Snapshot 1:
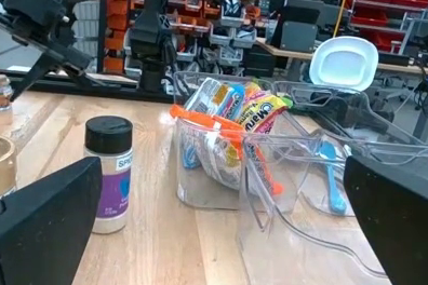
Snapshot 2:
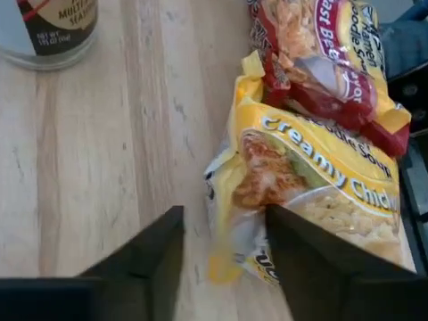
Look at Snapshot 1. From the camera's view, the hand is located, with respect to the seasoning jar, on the right.
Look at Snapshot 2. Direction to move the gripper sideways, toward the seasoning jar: left.
